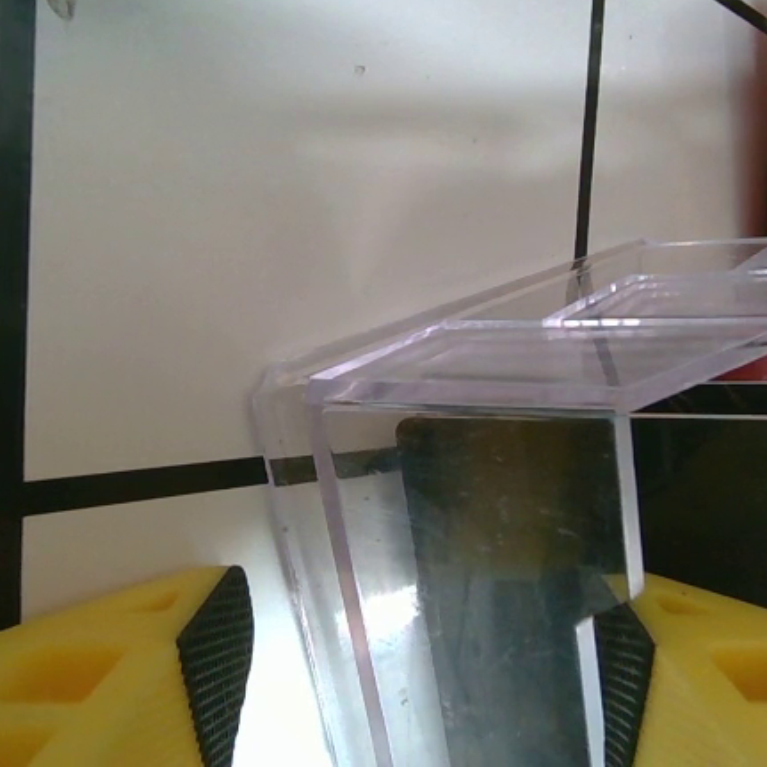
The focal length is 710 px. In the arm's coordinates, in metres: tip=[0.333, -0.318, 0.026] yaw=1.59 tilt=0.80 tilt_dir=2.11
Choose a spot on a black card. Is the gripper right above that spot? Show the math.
Black card: at (508, 589)
Where the gripper would land: (416, 600)
Gap right in the picture ≈ 0.005 m
Gap up in the picture ≈ 0.005 m
Picture right, in the arm's axes = (cos(yaw), sin(yaw)) = (cos(1.59), sin(1.59)) = (-0.019, 1.000)
Picture up, in the arm's axes = (-sin(yaw), cos(yaw)) = (-1.000, -0.019)
Move = gap right × picture right + gap up × picture up = 0.005 × (-0.019, 1.000) + 0.005 × (-1.000, -0.019) = (-0.005, 0.005) m
Goal = tip + move = (0.333, -0.318) + (-0.005, 0.005) = (0.328, -0.313) m
Distance to move = √((-0.005)² + 0.005²) = 0.007 m
Lined up (within 0.02 m)? 0.007 < 0.02, so yes
